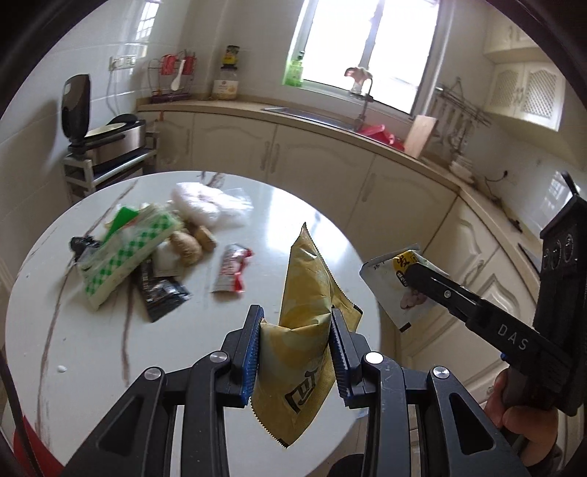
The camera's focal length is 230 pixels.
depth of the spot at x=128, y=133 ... 61 centimeters
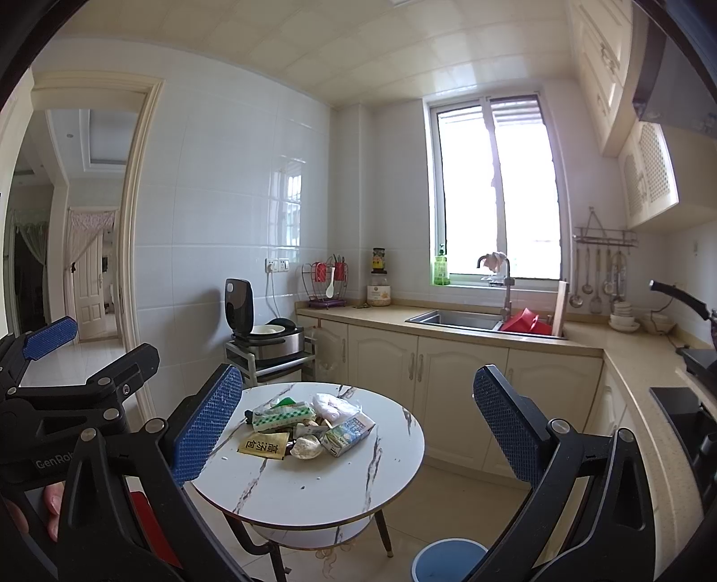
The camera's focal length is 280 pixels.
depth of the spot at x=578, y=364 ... 70 centimeters
